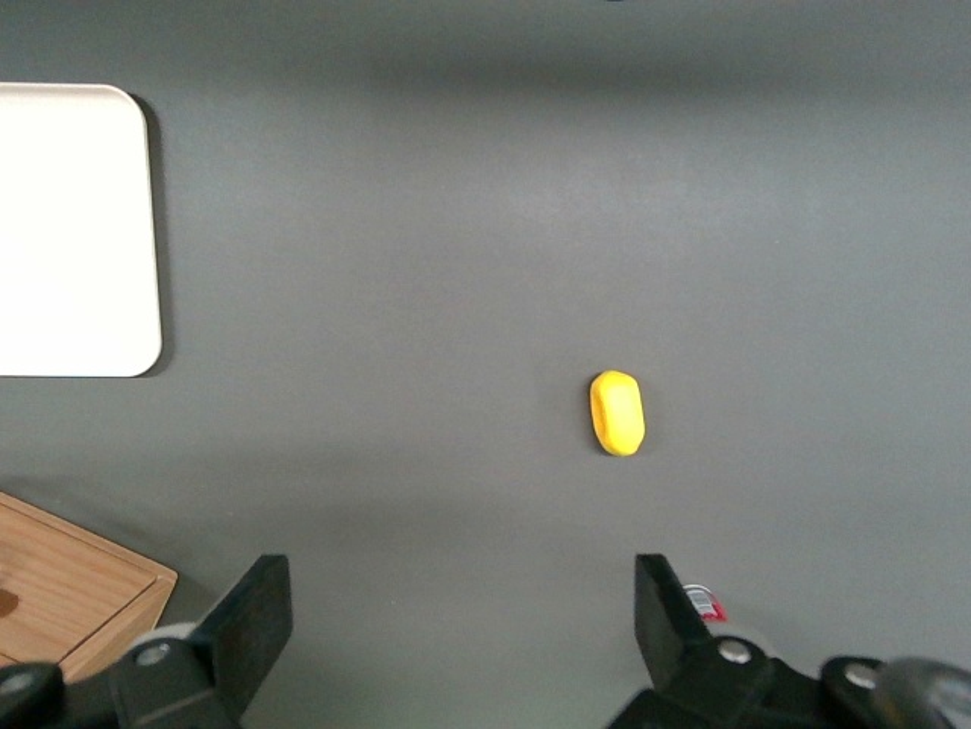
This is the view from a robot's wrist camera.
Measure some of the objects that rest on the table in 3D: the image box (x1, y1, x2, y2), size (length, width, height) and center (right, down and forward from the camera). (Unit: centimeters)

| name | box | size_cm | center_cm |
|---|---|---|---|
| yellow object | [590, 371, 646, 456] | [7.5, 4.5, 4.4] | [12.4, 4.4, 55.7] |

